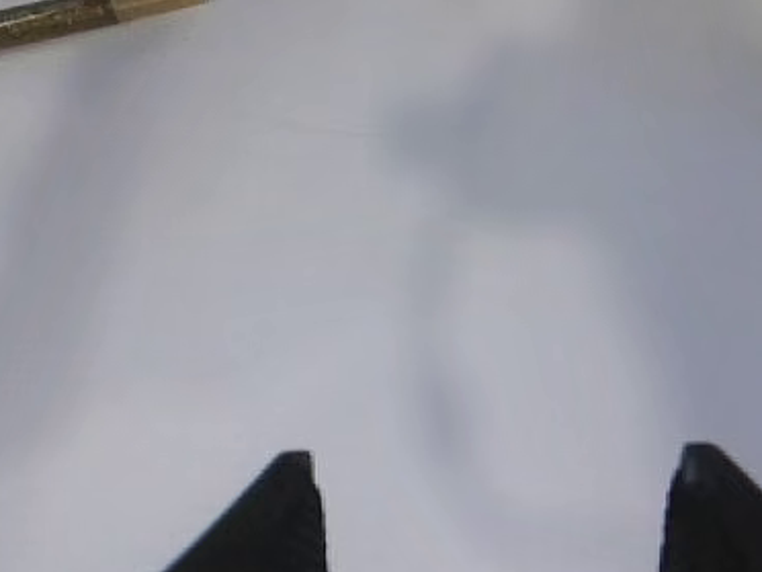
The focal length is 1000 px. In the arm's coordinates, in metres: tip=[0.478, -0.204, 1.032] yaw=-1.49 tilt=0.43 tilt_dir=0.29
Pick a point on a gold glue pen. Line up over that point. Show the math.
Gold glue pen: at (39, 23)
Where the gripper would land: (538, 328)
Error right in the picture ~ -0.184 m
Error up in the picture ~ 0.112 m
Picture right, in the arm's axes = (cos(yaw), sin(yaw)) = (cos(-1.49), sin(-1.49)) = (0.081, -0.997)
Picture up, in the arm's axes = (-sin(yaw), cos(yaw)) = (0.997, 0.081)
Move = error right * picture right + error up * picture up = -0.184 * (0.081, -0.997) + 0.112 * (0.997, 0.081) = (0.097, 0.193) m
Goal = tip + move = (0.478, -0.204) + (0.097, 0.193) = (0.575, -0.011) m
Length of the move = sqrt(0.097**2 + 0.193**2) = 0.216 m
Lined up to begin with (within 0.02 m)? 0.216 >= 0.02, so no
